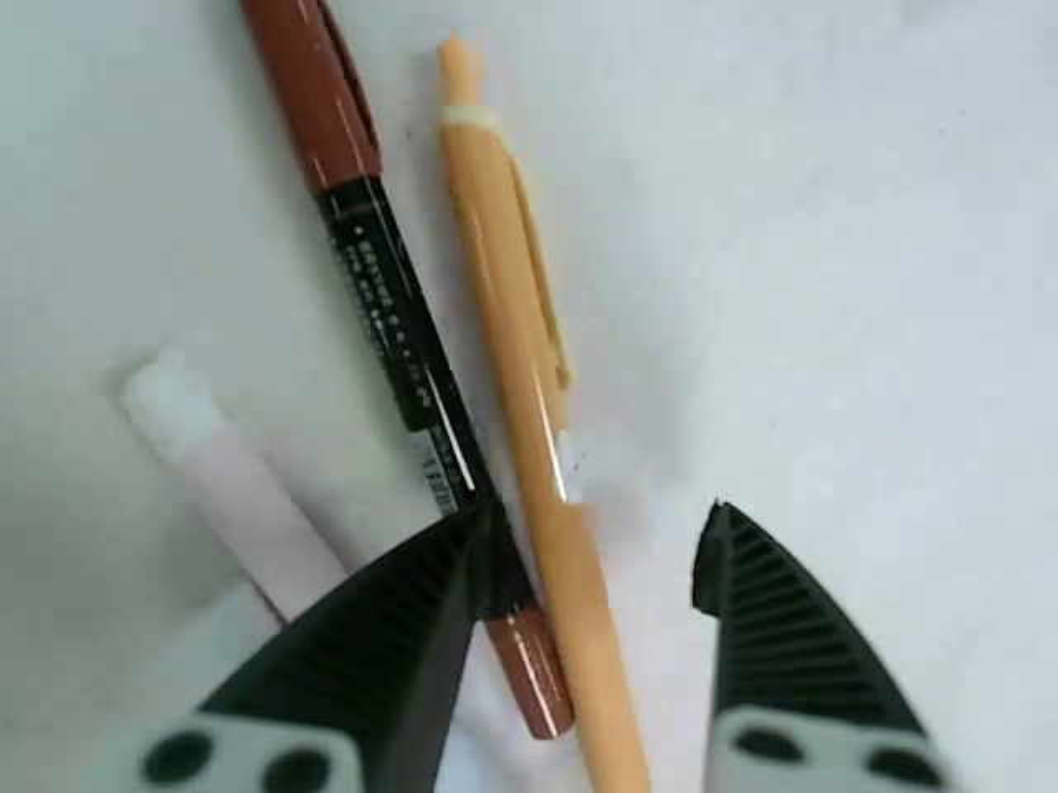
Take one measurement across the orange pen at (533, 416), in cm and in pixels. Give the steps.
Physical span ≈ 1.1 cm
Edge pixels: (506, 423), (566, 409)
Apparent span = √((566 - 506)² + (423 - 409)²) = 62 px
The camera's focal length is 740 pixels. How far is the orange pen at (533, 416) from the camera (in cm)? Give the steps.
Depth = focal length × physical span / apparent span = 740 × 1.1 / 62 = 13.1 cm
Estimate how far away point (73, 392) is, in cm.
13.4
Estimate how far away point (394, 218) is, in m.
0.135
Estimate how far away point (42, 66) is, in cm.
12.9
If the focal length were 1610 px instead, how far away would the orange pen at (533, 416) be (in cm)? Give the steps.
Depth = focal length × physical span / apparent span = 1610 × 1.1 / 62 = 28.6 cm
